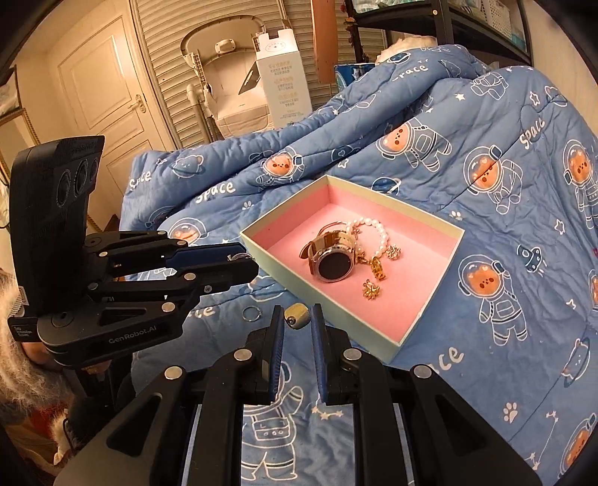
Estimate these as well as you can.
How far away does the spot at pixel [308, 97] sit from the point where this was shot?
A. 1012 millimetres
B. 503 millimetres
B
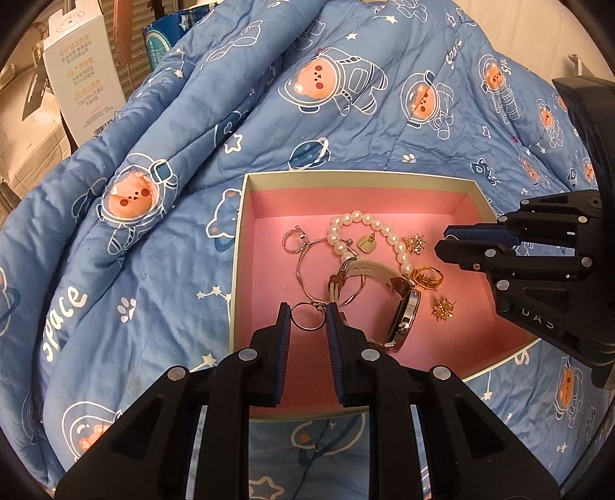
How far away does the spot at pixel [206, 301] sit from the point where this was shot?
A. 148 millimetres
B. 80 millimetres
A
